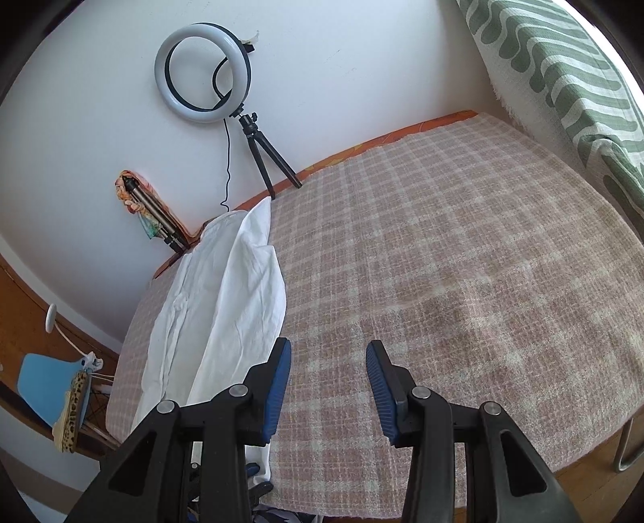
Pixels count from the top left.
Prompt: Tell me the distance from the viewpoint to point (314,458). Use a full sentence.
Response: The estimated depth of point (314,458) from the camera is 18.2 cm.

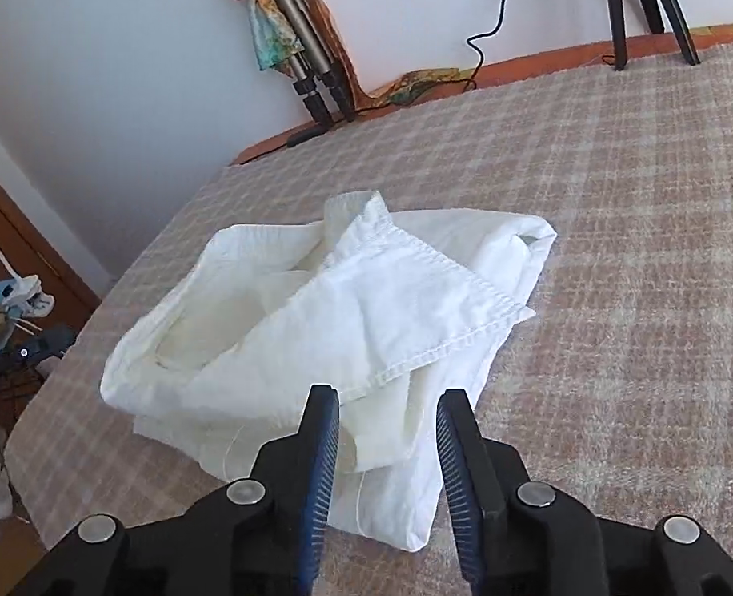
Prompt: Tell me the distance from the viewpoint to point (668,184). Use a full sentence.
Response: The estimated depth of point (668,184) from the camera is 25.2 cm.

